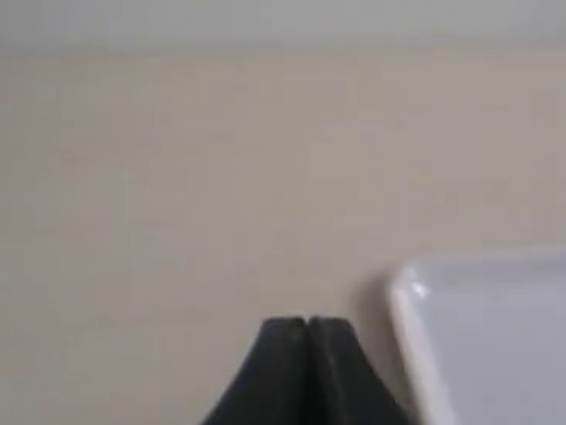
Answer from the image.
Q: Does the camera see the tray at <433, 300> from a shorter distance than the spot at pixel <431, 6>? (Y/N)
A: Y
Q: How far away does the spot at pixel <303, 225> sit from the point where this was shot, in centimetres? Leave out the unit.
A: 42.4
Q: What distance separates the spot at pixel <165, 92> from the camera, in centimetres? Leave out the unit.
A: 51.8
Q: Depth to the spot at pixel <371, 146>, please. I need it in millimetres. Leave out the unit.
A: 480
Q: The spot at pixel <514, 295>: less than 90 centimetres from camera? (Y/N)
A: Y
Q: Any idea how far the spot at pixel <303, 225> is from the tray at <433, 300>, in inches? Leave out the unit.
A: 3.3
